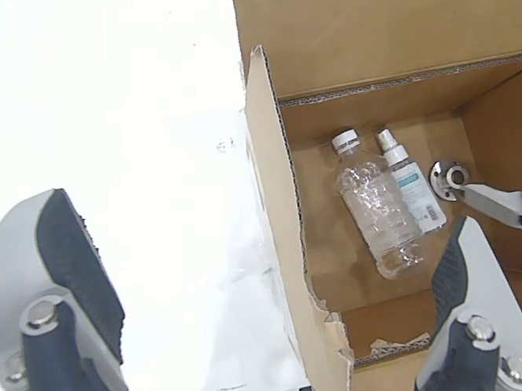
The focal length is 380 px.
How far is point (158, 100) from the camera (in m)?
0.481
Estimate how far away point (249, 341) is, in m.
0.464
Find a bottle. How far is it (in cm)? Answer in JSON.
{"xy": [364, 182], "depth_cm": 44.7}
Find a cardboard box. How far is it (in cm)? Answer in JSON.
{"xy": [431, 32], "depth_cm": 30.9}
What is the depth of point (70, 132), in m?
0.468
